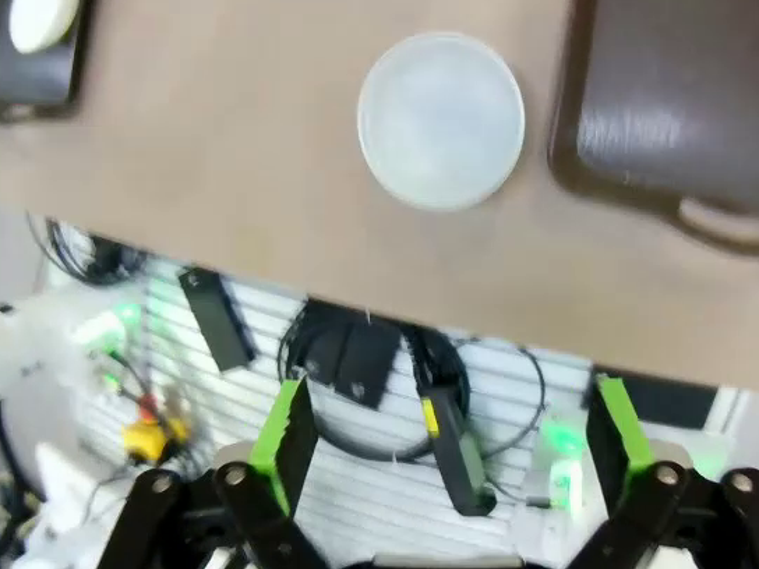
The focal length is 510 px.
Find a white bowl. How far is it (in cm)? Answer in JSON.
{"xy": [441, 103], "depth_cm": 37.1}
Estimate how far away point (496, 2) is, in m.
0.347
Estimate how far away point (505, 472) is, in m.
0.578
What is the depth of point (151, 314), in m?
0.661
